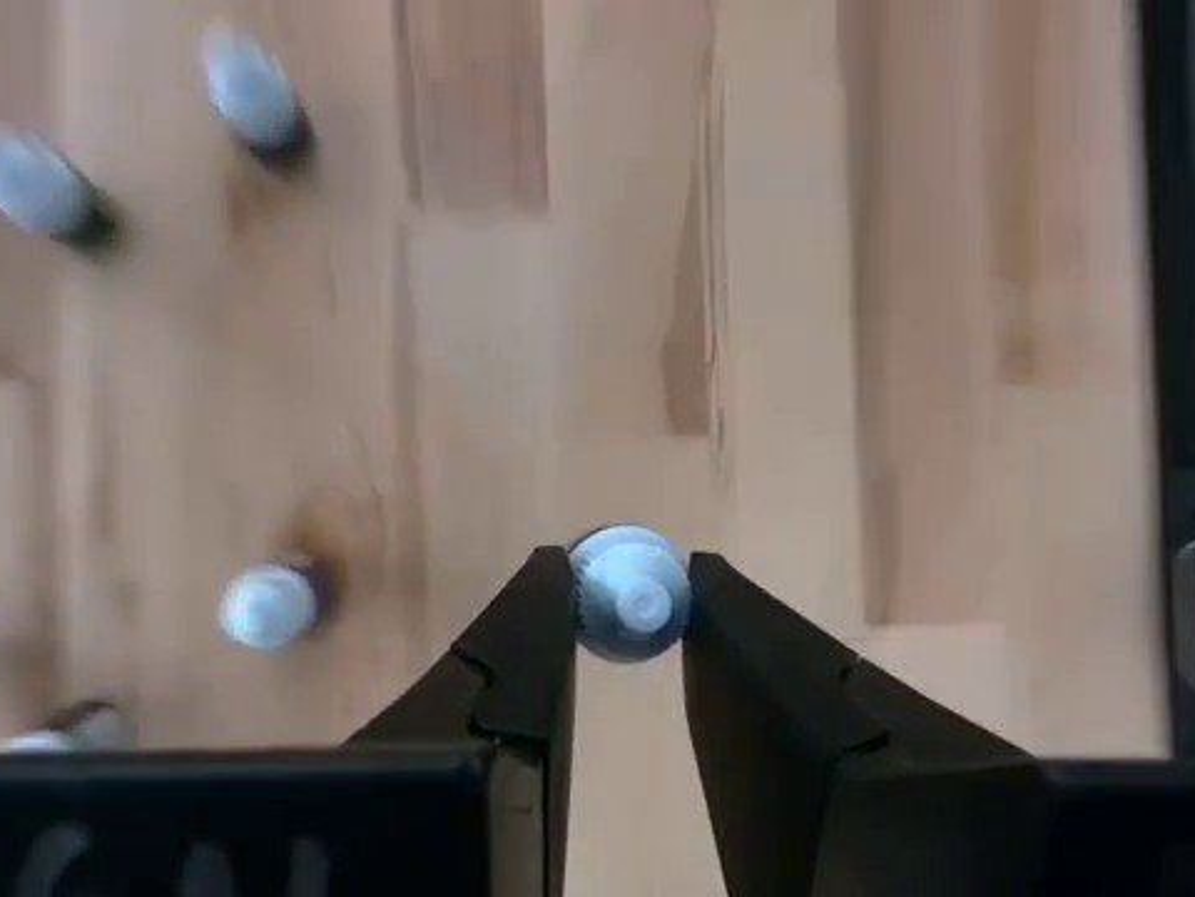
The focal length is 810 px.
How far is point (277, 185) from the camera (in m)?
0.22
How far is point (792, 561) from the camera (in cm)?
23.2
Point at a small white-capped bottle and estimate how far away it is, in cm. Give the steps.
Pixel: (272, 596)
Endpoints: (219, 616), (319, 596)
Apparent span = √((319 − 219)² + (616 − 596)²) = 102 px
Real span ≈ 2.3 cm
Depth = focal length × real span / apparent span = 810 × 2.3 / 102 = 18.3 cm
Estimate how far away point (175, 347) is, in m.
0.22
